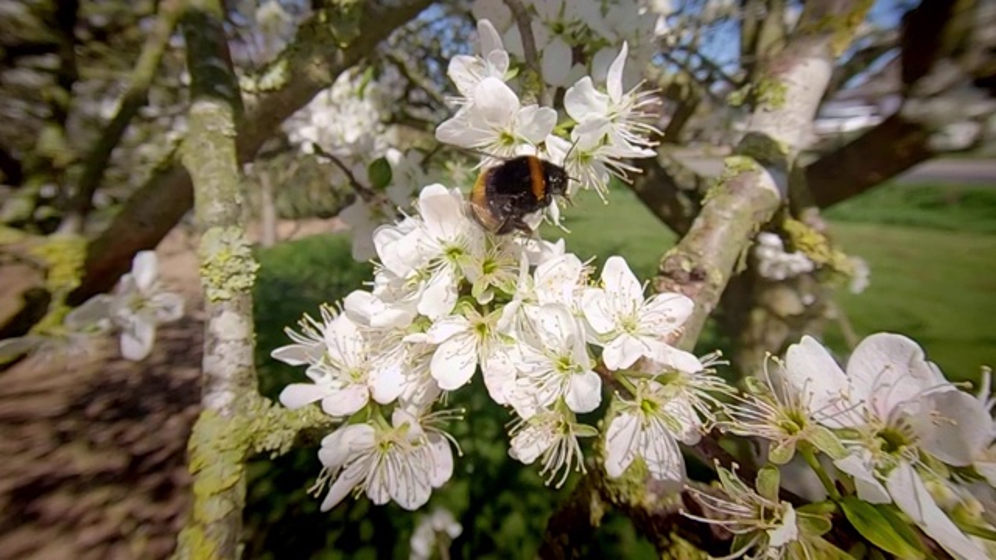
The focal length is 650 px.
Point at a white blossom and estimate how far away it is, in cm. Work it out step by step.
Location: (383, 462)
Endpoints: (322, 464), (450, 461)
Apparent size = √((450 − 322)² + (464 − 461)²) = 128 px
Real size ≈ 2.4 cm
Depth = focal length × real size / apparent size = 650 × 2.4 / 128 = 12.2 cm
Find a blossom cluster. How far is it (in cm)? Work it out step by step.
Location: (500, 344)
Endpoints: (273, 353), (721, 385)
Apparent size = √((721 − 273)² + (385 − 353)²) = 449 px
Real size ≈ 8.0 cm
Depth = focal length × real size / apparent size = 650 × 8.0 / 449 = 11.6 cm
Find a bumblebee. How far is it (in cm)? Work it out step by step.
Location: (515, 193)
Endpoints: (472, 215), (562, 168)
Apparent size = √((562 − 472)² + (215 − 168)²) = 102 px
Real size ≈ 1.9 cm
Depth = focal length × real size / apparent size = 650 × 1.9 / 102 = 12.1 cm
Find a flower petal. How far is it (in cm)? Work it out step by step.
Location: (621, 444)
Endpoints: (613, 476), (627, 413)
Apparent size = √((627 − 613)² + (476 − 413)²) = 65 px
Real size ≈ 1.2 cm
Depth = focal length × real size / apparent size = 650 × 1.2 / 65 = 12.0 cm
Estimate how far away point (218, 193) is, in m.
0.146
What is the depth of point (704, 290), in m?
0.144
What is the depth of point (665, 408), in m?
0.115
